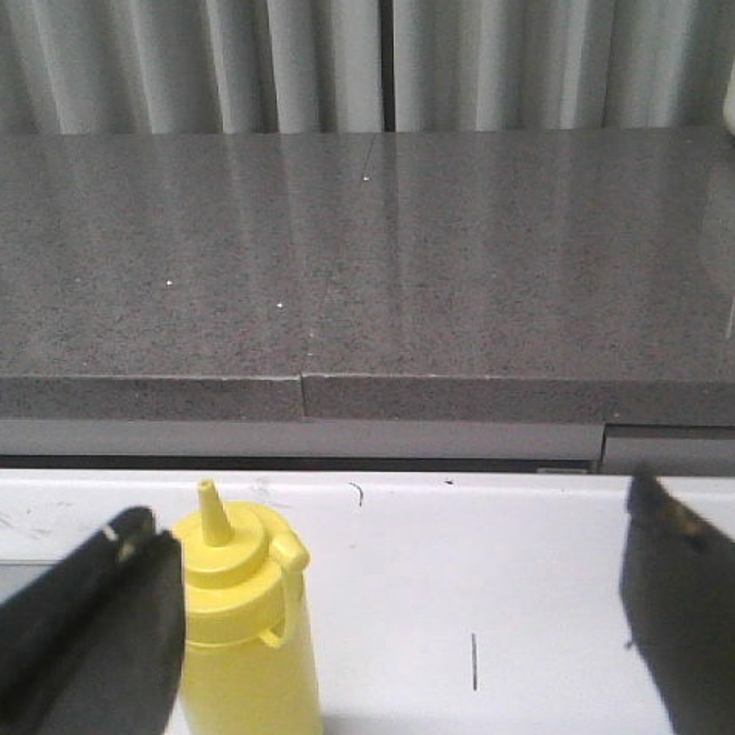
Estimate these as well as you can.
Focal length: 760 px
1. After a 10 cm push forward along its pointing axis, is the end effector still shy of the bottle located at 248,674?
Yes.
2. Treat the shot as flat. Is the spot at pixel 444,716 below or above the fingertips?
Below.
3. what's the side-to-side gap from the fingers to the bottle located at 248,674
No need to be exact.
Left: 6 cm.
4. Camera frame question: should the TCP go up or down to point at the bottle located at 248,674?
Down.
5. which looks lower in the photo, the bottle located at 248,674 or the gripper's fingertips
The bottle located at 248,674.
